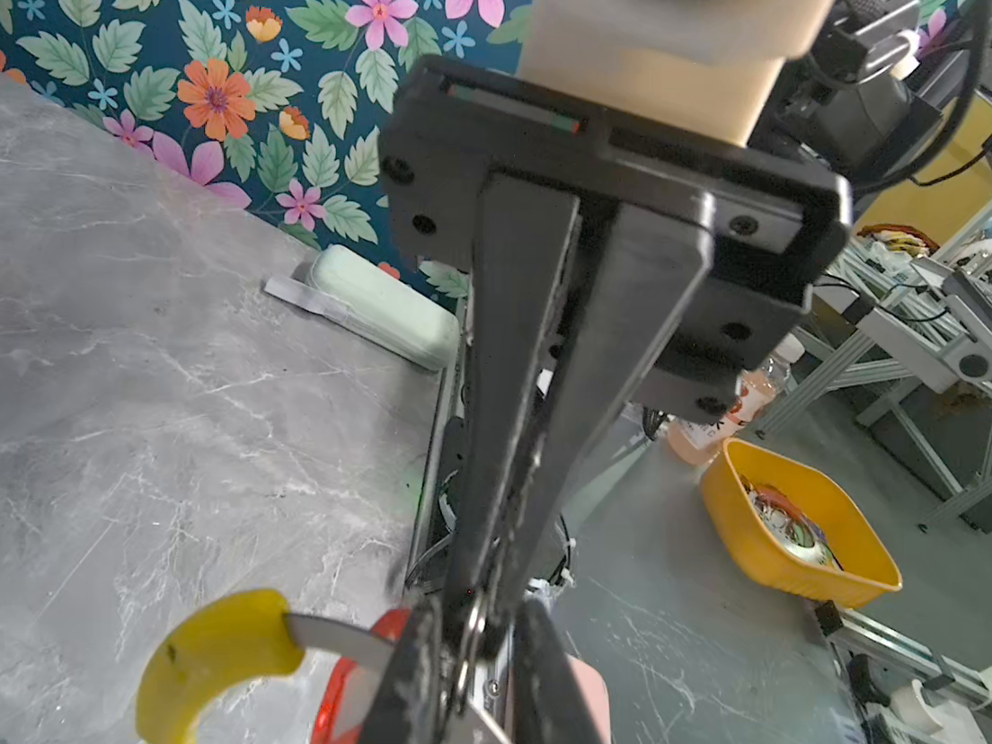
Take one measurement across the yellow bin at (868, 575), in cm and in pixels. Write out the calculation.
Real size ≈ 26.1 cm
Edge pixels: (700, 489), (901, 574)
Size in the image = √((901 − 700)² + (574 − 489)²) = 218 px
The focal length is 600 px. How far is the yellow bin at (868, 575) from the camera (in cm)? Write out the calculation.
Depth = focal length × real size / size in the image = 600 × 26.1 / 218 = 71.8 cm
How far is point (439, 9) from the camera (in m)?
0.637
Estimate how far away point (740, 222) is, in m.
0.135
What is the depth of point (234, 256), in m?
0.616
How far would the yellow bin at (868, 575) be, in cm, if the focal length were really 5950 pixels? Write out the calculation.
Depth = focal length × real size / size in the image = 5950 × 26.1 / 218 = 712.4 cm
